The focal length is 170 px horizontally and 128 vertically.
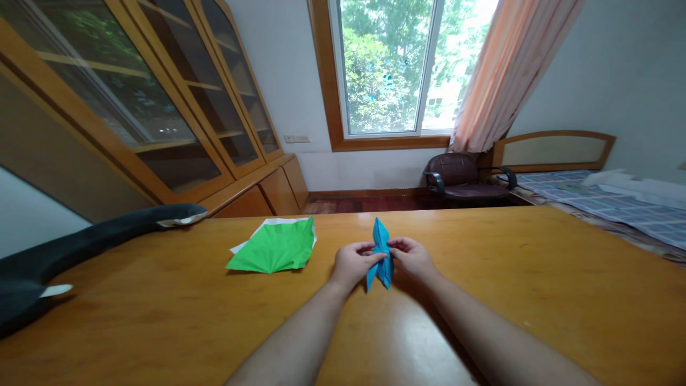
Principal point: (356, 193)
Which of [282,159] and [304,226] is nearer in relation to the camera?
[304,226]

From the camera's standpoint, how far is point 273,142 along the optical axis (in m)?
1.628

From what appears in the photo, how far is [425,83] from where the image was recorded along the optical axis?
1.370 metres

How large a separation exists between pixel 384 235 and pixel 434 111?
375.69 inches

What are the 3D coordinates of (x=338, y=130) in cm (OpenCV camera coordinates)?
(-17.1, -77.2, 155.8)

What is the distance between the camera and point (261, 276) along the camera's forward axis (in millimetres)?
396

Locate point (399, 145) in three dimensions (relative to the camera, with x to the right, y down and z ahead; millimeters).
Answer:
(430, -631, 1696)

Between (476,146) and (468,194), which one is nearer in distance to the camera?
(468,194)

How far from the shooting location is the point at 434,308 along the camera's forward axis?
0.980 feet

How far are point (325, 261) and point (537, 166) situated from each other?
239.0 centimetres

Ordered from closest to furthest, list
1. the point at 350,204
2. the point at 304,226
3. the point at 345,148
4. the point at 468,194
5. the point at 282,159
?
the point at 304,226 → the point at 468,194 → the point at 282,159 → the point at 345,148 → the point at 350,204

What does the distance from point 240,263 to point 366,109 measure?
5430mm

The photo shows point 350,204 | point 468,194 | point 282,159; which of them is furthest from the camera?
point 350,204

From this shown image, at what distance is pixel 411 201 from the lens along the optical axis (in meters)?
1.856

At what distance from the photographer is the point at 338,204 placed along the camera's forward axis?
1886 mm

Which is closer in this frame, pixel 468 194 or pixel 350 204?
pixel 468 194

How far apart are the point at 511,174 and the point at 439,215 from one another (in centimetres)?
122.4

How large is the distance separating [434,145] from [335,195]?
1.292 meters

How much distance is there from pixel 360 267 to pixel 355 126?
18.144ft

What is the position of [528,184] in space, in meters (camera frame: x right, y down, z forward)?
(1.455, -0.091, 1.421)

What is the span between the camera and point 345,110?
4.817ft

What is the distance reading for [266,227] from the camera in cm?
56.2

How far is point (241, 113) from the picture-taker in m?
1.085
